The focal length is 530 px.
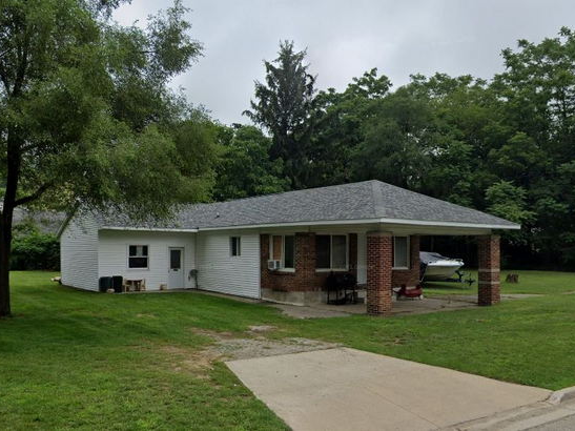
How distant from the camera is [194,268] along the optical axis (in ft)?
74.9

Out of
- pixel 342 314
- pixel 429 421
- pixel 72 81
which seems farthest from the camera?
pixel 342 314

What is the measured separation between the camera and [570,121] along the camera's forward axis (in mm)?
39497

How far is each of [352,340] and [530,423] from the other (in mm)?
4914

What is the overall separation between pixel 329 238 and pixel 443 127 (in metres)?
28.8

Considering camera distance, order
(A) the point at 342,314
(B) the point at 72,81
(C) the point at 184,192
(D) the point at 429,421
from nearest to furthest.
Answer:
(D) the point at 429,421 < (B) the point at 72,81 < (C) the point at 184,192 < (A) the point at 342,314

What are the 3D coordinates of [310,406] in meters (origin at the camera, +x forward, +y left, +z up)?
(6.48, -0.28, -2.34)

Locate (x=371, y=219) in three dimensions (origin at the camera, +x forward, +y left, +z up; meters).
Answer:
(13.50, -2.12, -0.09)

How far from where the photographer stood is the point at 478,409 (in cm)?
663

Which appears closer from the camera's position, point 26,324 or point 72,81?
point 72,81

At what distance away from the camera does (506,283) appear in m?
27.3

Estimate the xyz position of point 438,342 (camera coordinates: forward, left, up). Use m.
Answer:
(10.78, -3.03, -2.55)

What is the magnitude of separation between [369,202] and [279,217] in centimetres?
360

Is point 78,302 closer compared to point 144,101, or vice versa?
point 144,101

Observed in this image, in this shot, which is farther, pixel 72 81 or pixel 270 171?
pixel 270 171

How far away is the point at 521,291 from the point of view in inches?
893

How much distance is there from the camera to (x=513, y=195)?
1492 inches

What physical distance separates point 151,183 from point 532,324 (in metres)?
9.58

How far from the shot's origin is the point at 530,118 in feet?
137

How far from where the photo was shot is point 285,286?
17.7 meters

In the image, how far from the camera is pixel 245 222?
737 inches

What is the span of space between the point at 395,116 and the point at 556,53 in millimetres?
13648

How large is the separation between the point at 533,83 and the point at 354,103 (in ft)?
46.8
